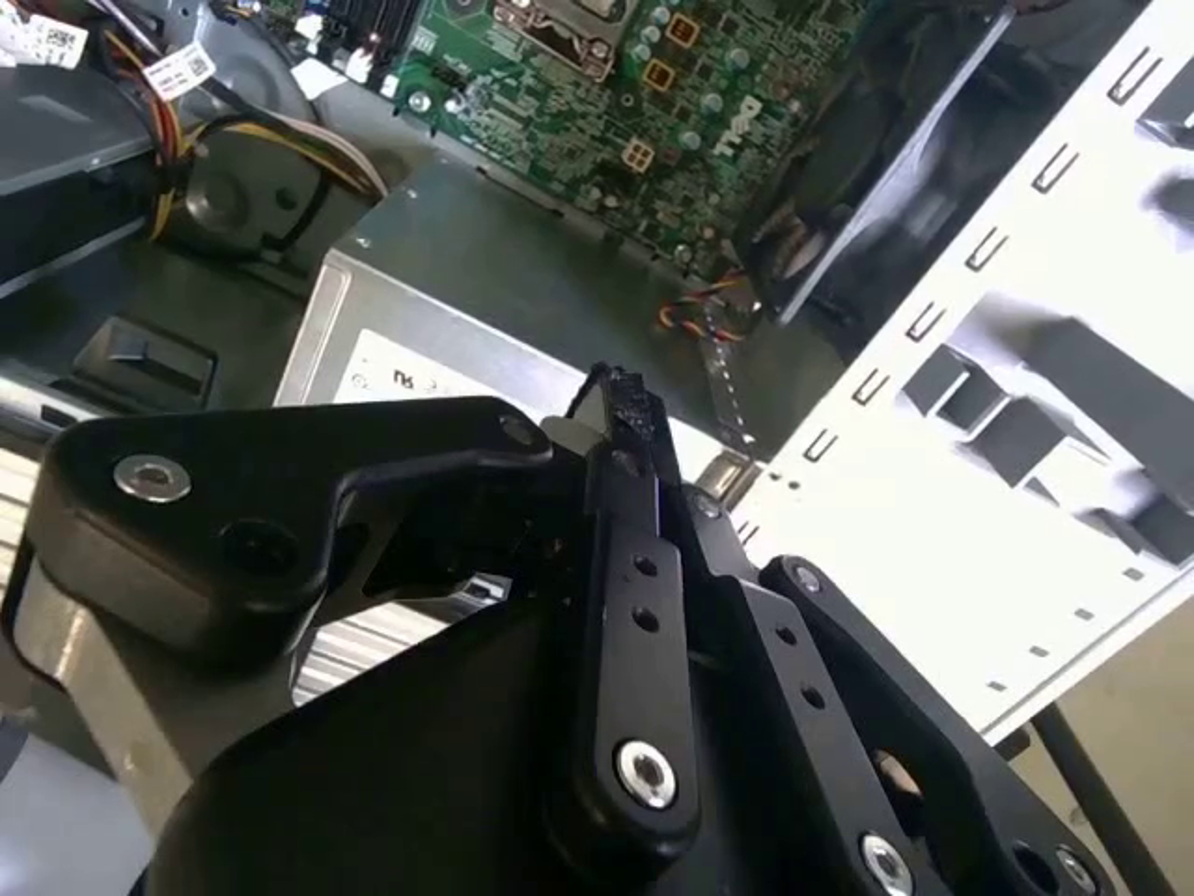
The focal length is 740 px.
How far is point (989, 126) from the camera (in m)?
0.183
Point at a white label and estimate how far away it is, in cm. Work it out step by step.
Pixel: (183, 70)
Edges: (153, 87), (208, 56)
Size in pixels = sqrt((208 - 153)^2 + (87 - 56)^2) = 63 px
Physical size ≈ 2.4 cm
Depth = focal length * physical size / size in pixels = 740 * 2.4 / 63 = 28.2 cm
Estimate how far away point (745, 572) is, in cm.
11.1
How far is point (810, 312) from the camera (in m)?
0.216
